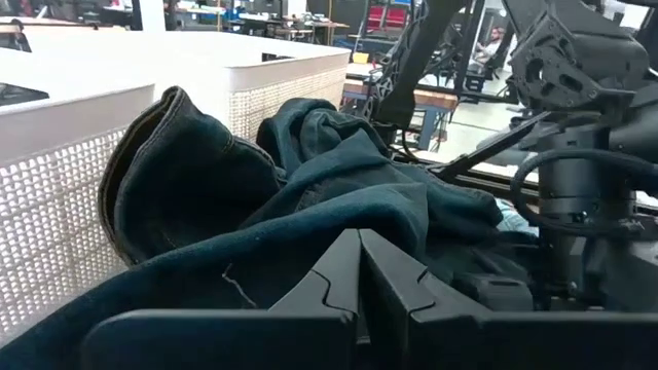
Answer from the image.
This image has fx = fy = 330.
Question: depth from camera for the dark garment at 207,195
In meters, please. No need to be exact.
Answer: 0.21 meters.

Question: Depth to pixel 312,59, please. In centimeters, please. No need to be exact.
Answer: 44 centimeters.

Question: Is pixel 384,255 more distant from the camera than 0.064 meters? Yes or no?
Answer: Yes.

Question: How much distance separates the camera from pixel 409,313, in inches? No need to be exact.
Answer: 2 inches.

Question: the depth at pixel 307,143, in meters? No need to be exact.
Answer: 0.29 meters.

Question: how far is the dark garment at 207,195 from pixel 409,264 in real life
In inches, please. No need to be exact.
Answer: 7 inches.

